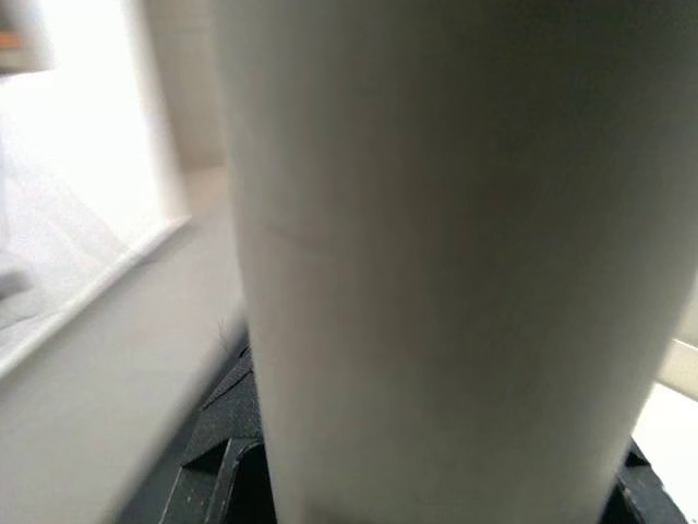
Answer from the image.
Relative to the camera, the leg at (436,273) sits at a depth of 4.4cm.
The depth of the point at (503,273) is 4.4cm.
The camera is separated from the point at (242,428) by 6.3cm.
The segment joining the point at (240,483) and the leg at (436,273) has a length of 4.1cm.
The image puts the point at (423,435) at a depth of 5.4cm.
